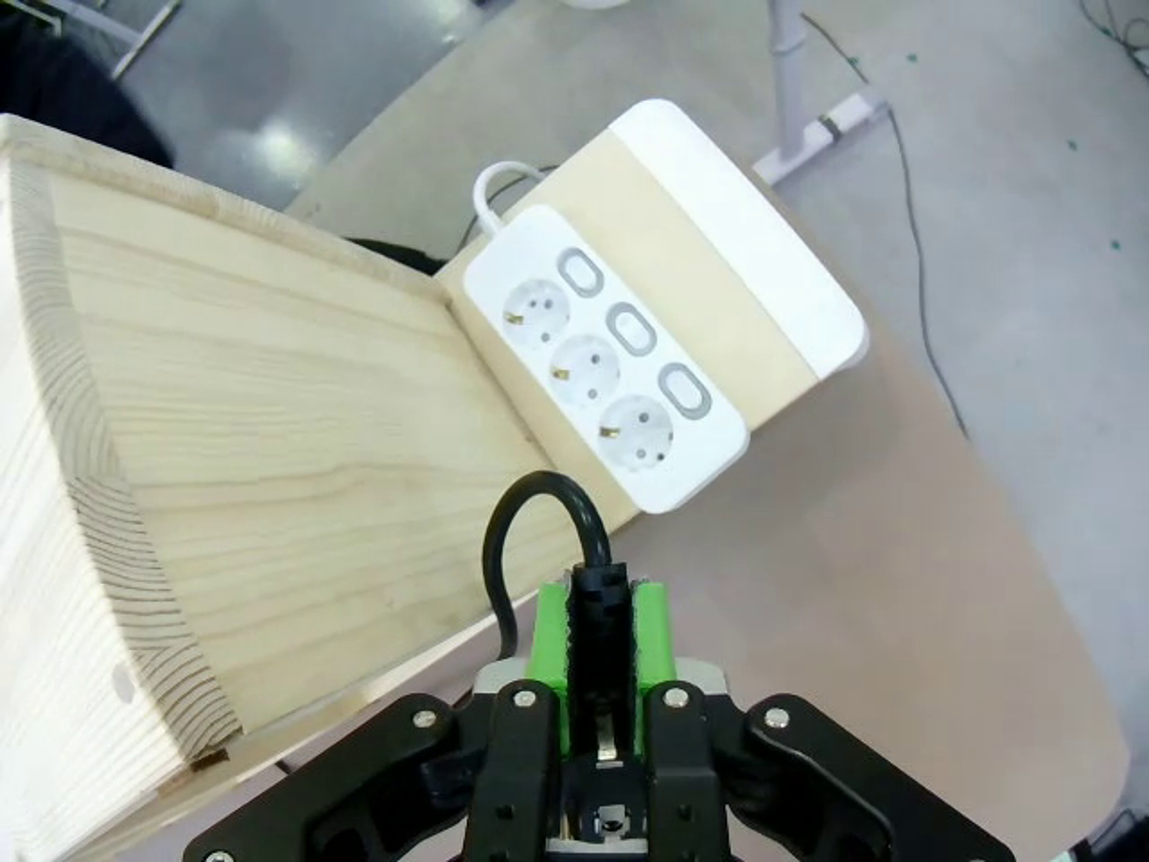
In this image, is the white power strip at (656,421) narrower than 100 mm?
Yes.
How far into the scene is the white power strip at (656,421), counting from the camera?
Its depth is about 32.1 cm.
